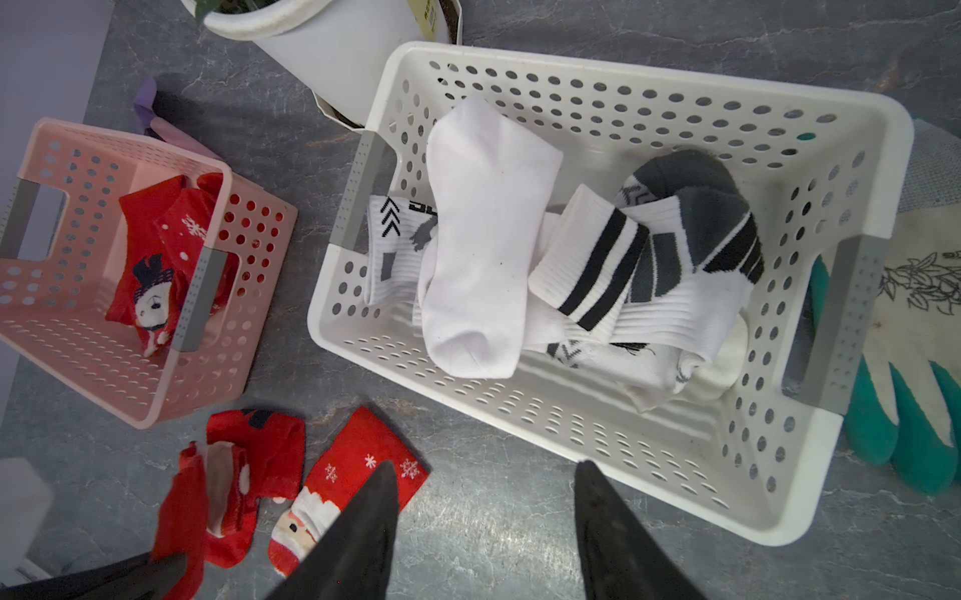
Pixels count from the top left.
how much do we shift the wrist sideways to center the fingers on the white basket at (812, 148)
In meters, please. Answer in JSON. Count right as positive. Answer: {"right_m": 0.190}
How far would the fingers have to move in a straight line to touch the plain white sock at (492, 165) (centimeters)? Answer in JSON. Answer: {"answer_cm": 18.0}
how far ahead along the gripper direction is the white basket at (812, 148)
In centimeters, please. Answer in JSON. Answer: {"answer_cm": 14.8}
